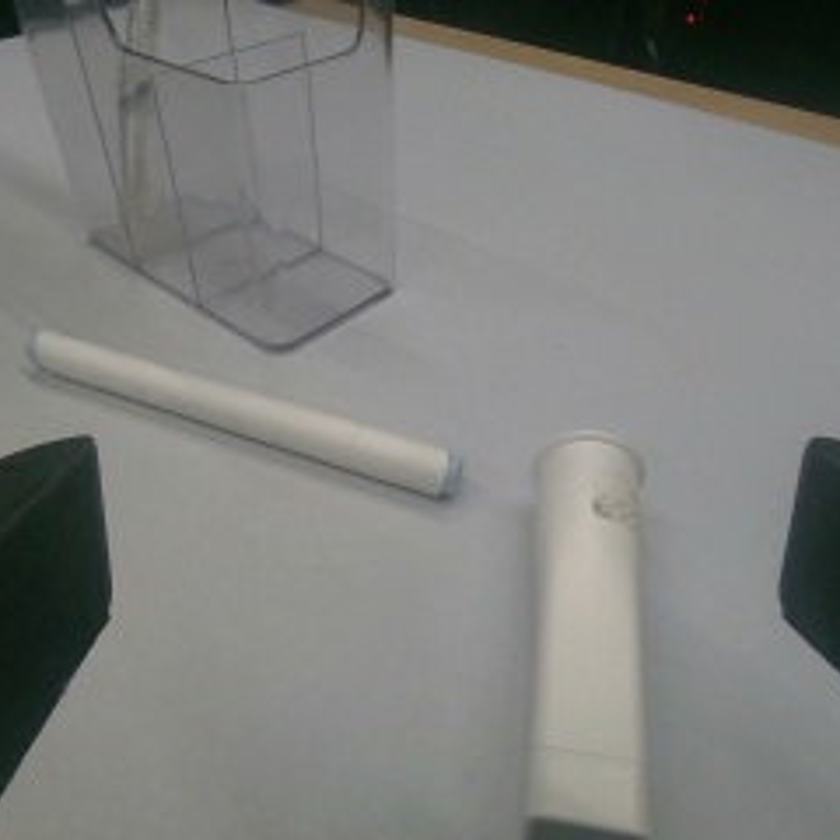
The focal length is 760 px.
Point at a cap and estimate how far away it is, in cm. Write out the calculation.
Location: (586, 631)
Endpoints: (537, 635), (638, 635)
Apparent size = 638 − 537 = 101 px
True size ≈ 1.9 cm
Depth = focal length × true size / apparent size = 760 × 1.9 / 101 = 14.3 cm
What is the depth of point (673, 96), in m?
0.482
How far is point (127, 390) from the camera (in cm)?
22.9
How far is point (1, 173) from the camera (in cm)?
37.2
